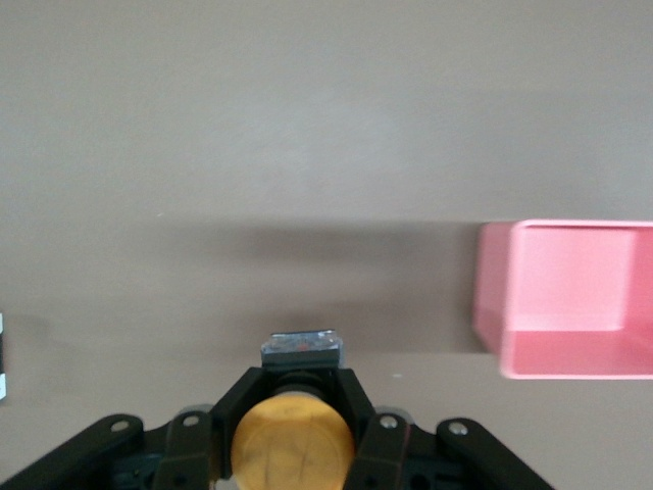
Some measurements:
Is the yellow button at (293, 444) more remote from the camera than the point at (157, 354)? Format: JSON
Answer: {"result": false}
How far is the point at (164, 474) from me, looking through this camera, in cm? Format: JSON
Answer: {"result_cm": 9.0}
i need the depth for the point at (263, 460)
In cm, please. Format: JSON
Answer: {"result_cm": 11.7}
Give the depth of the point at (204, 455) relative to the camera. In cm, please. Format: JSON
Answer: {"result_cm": 9.5}
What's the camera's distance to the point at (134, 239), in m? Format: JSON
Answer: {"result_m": 0.309}
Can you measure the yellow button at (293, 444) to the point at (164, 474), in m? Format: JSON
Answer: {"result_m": 0.039}
